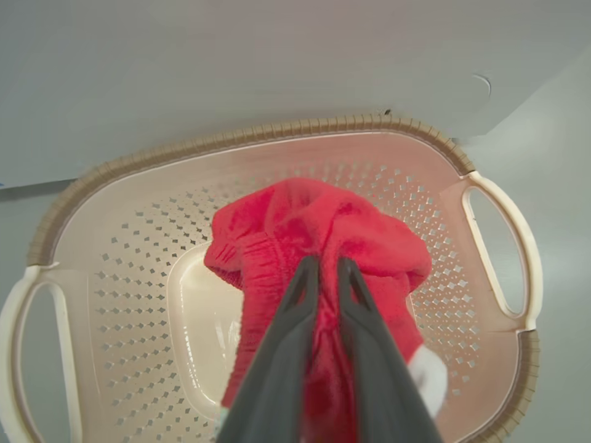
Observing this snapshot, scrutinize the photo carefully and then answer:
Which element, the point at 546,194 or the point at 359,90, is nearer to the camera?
the point at 359,90

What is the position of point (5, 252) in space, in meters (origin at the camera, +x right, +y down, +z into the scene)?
(-0.276, 0.029, 0.306)

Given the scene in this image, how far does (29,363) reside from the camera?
0.284 m

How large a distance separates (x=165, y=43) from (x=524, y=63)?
26.0 cm

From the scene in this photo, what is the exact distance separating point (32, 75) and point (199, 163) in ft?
0.309

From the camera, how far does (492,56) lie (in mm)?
202

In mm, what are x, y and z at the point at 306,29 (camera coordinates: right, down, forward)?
(6, -106, 162)

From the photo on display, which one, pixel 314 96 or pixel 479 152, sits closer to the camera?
pixel 314 96

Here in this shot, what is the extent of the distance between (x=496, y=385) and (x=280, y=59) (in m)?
0.238

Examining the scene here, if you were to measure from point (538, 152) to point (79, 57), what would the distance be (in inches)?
19.08

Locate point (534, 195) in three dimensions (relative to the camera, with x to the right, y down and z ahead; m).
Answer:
(0.306, -0.033, 0.343)

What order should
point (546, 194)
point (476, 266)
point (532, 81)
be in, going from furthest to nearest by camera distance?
point (546, 194), point (532, 81), point (476, 266)

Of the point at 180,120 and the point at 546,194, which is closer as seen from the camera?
the point at 180,120

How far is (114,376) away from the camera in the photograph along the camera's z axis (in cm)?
22.2

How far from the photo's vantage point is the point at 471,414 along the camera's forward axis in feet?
0.555

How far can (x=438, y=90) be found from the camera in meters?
0.237

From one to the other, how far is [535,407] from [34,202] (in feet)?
1.821

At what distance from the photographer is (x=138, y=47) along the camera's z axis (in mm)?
160

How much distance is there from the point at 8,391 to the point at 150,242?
123 mm

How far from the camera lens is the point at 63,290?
0.195 metres

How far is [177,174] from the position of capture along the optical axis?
199 millimetres

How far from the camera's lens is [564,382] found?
28.7cm

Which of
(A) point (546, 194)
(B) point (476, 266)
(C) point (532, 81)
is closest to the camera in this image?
(B) point (476, 266)
